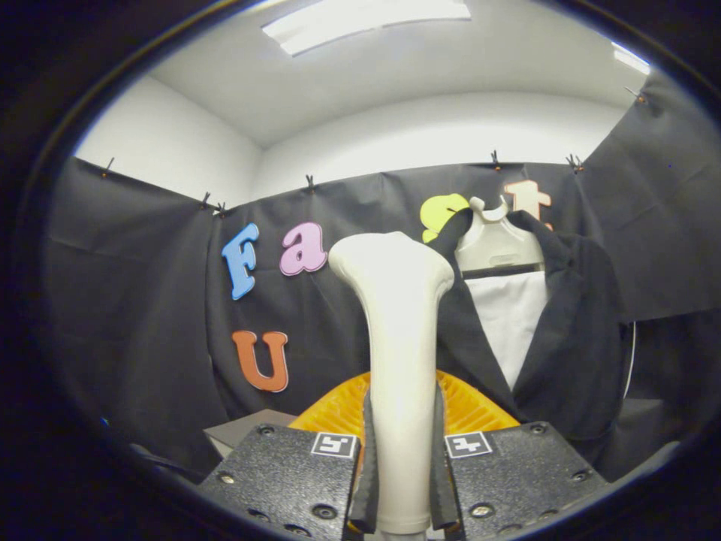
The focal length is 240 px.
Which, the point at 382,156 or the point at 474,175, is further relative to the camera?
the point at 382,156

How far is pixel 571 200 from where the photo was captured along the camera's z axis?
0.64 meters

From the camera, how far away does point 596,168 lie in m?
0.48

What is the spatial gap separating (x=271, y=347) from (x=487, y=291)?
2.690 feet

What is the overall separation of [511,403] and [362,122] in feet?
5.70

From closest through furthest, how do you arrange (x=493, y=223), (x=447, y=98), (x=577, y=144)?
(x=493, y=223)
(x=577, y=144)
(x=447, y=98)

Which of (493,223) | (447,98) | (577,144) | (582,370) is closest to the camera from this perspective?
(582,370)

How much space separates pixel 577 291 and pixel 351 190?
0.87 meters

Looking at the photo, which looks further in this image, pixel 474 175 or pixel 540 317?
pixel 474 175

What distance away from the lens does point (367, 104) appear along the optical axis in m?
1.37

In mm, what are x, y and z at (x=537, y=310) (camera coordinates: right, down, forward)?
(228, 62, 250)

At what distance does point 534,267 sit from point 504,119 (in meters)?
1.29

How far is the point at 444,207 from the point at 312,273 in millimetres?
536

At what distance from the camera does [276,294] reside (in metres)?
0.89

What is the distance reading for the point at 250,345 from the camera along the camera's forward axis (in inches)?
34.50

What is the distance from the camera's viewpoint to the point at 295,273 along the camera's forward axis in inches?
34.84

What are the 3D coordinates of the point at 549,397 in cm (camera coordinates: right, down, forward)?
(23.1, 19.2, 19.5)

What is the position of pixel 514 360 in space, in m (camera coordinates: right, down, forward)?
(0.188, 0.133, 0.240)

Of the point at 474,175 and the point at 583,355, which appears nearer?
the point at 583,355

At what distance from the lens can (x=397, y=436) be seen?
7.9cm

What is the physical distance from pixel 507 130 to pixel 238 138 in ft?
6.28

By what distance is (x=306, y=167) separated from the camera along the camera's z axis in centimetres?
134.8

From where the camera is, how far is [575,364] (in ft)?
0.65
